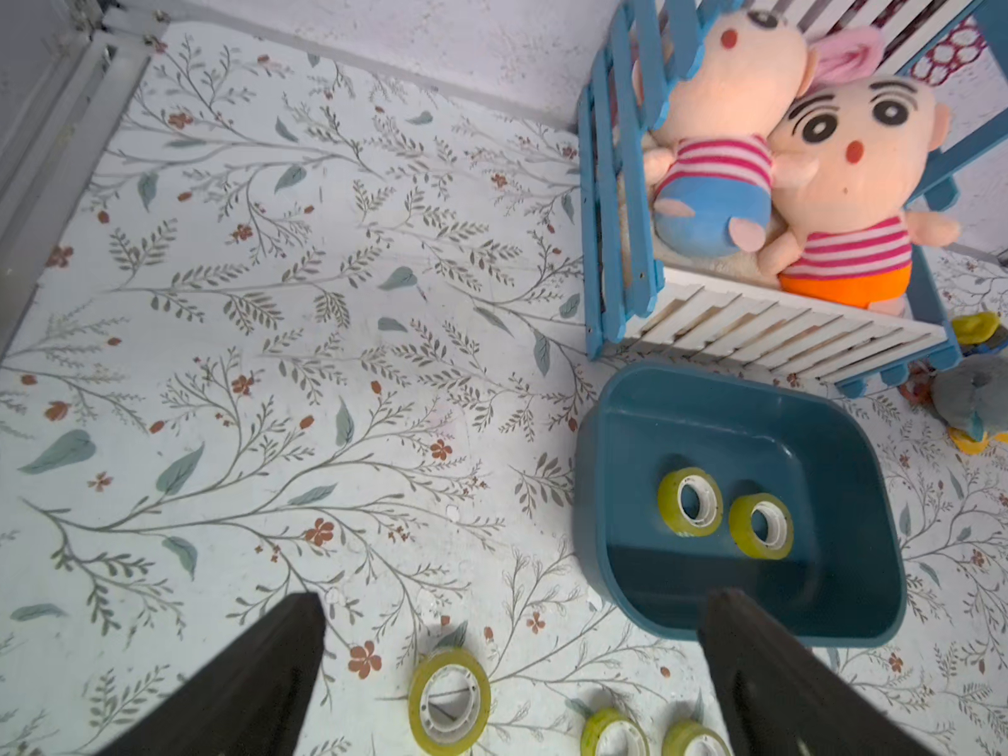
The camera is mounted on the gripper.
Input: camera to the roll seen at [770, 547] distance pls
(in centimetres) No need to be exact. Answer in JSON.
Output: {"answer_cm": 34}
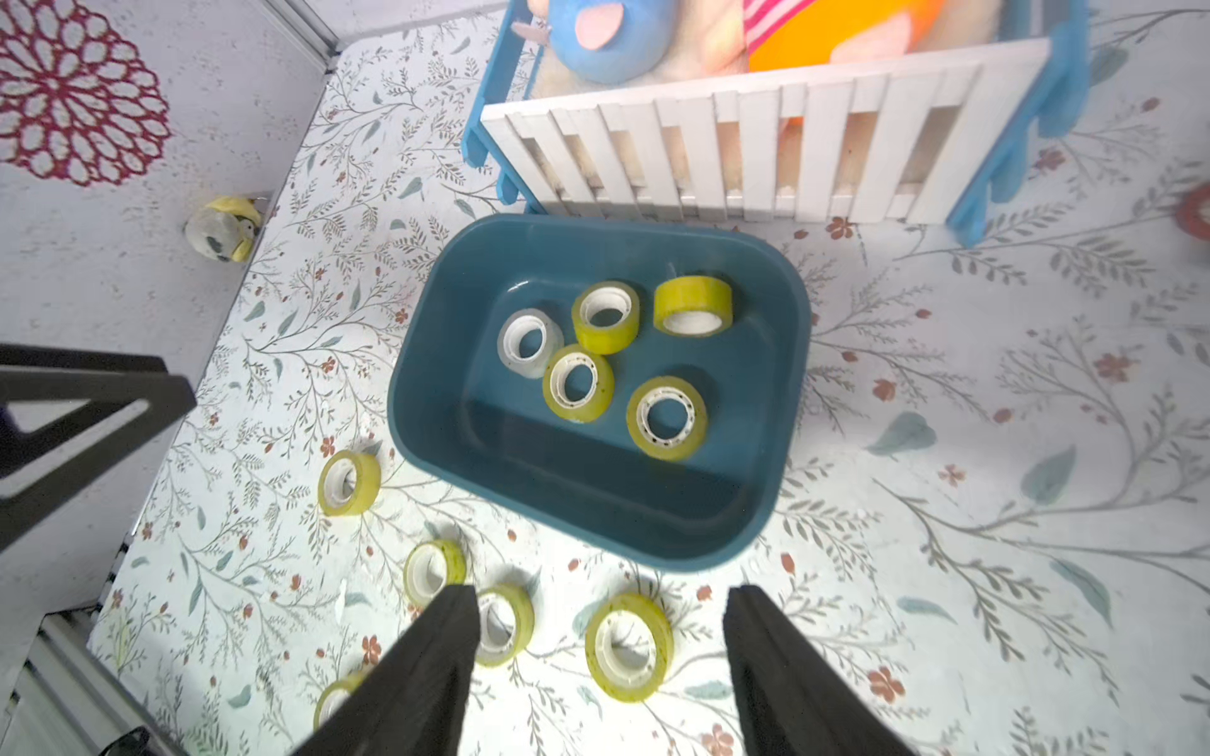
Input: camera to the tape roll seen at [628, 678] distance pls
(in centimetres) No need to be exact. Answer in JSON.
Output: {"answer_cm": 24}
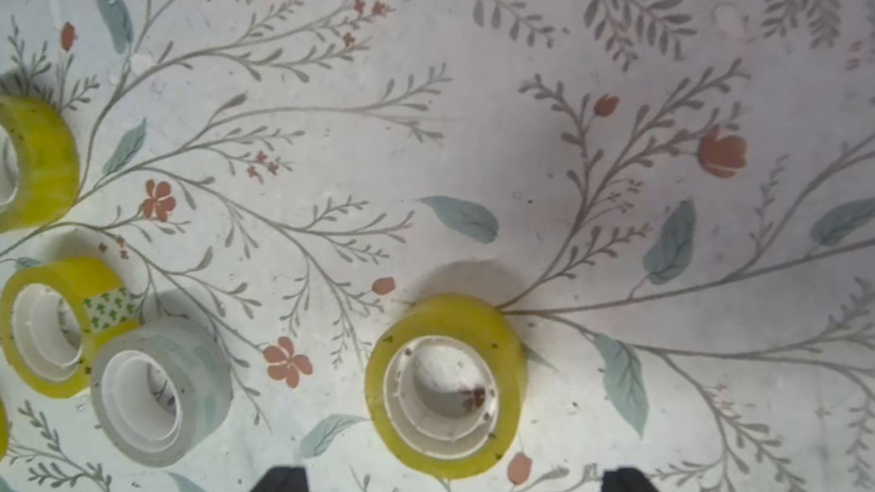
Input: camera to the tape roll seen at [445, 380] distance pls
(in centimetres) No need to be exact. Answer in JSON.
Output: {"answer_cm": 17}
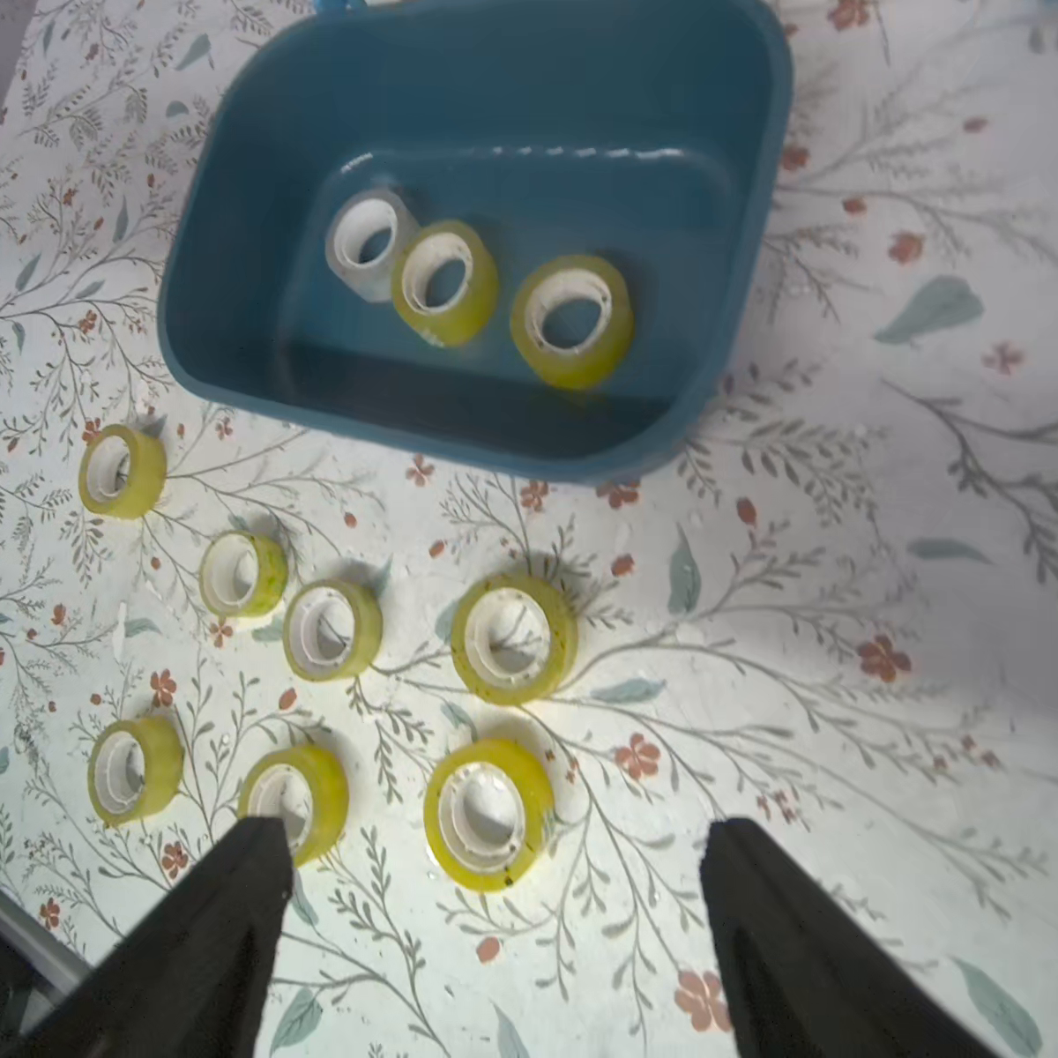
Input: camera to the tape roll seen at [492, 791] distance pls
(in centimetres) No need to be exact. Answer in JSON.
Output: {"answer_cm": 24}
